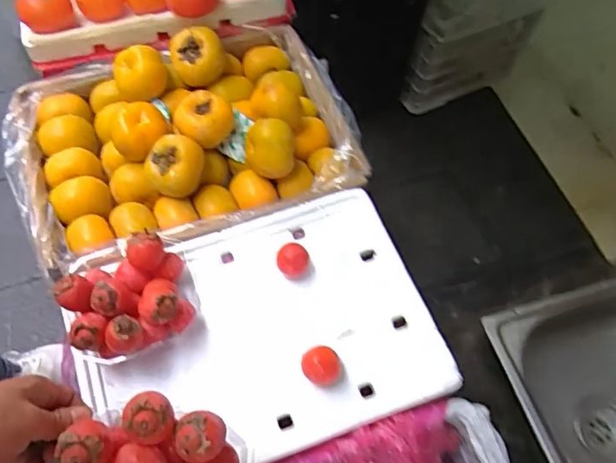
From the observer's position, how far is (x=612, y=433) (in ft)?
2.817

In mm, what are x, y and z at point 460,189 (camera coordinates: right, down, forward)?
(353, -96, 1216)

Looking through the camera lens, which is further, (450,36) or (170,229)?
(450,36)

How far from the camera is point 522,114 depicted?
5.071ft

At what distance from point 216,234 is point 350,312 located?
207 millimetres

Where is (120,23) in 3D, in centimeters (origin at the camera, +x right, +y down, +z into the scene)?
(-28.5, -31.3, 79.1)

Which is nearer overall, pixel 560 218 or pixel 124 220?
pixel 124 220

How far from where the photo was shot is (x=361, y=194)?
71.8 centimetres

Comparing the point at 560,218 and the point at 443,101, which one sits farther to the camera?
the point at 443,101

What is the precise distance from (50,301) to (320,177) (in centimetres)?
65.7

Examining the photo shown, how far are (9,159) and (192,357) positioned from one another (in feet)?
1.296

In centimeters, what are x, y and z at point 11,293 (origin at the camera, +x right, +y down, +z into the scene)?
(-61.7, 12.8, 105.0)

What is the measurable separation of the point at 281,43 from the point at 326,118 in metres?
0.165

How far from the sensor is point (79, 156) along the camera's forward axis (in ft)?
2.505

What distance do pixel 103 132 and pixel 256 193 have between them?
0.833 ft

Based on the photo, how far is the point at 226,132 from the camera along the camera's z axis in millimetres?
751

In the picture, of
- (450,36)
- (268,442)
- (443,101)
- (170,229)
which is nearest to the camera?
(268,442)

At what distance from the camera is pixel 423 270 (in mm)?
1148

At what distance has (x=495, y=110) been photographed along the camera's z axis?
1.245 m

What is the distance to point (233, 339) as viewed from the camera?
0.644 m

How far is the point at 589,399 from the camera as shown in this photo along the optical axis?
2.927ft

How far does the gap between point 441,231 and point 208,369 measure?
726 mm

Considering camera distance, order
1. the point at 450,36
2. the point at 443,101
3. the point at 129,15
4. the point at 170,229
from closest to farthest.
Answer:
the point at 170,229, the point at 129,15, the point at 450,36, the point at 443,101
